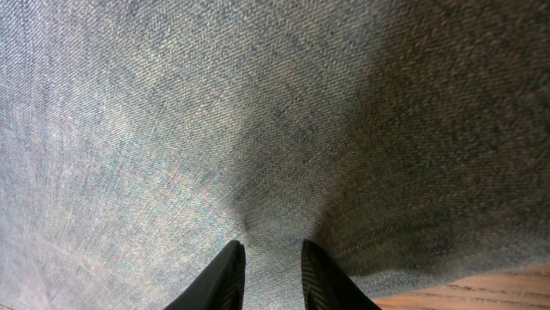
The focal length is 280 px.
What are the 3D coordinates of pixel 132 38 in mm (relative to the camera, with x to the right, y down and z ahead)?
(-39, -33, 78)

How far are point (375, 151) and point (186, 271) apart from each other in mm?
118

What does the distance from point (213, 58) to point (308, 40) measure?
1.01 inches

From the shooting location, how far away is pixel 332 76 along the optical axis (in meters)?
0.065

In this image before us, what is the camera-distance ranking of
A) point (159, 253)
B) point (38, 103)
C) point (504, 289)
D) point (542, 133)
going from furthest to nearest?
point (159, 253)
point (38, 103)
point (504, 289)
point (542, 133)

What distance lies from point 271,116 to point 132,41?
45 millimetres

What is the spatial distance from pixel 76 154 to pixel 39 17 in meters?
0.057

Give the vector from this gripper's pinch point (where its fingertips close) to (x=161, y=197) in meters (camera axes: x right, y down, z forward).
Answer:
(-0.046, -0.017, 0.021)

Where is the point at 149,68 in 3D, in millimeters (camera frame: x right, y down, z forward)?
(-37, -25, 83)

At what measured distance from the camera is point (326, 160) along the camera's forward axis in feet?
0.255

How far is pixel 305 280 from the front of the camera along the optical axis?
87 millimetres

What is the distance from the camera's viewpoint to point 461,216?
73mm

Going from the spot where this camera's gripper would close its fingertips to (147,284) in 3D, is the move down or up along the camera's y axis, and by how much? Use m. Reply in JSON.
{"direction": "down", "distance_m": 0.046}

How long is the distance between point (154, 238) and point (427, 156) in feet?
0.410

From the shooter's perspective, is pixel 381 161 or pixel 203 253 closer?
pixel 381 161

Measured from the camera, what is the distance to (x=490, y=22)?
50 mm

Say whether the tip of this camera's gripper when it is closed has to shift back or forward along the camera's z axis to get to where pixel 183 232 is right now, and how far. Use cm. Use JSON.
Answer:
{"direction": "forward", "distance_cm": 2.8}

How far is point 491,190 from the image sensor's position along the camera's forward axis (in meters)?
0.066

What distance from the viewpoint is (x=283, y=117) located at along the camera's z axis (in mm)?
76

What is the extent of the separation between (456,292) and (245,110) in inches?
3.48

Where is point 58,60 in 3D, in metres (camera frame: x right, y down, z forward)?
(-0.072, -0.031, 0.093)

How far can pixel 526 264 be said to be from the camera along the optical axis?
7.4cm

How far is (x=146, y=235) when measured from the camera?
13.7 centimetres

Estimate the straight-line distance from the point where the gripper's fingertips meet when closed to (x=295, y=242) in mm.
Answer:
11

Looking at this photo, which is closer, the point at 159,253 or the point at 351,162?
the point at 351,162

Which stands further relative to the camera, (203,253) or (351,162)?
(203,253)

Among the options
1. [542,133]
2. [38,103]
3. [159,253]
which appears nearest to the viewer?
[542,133]
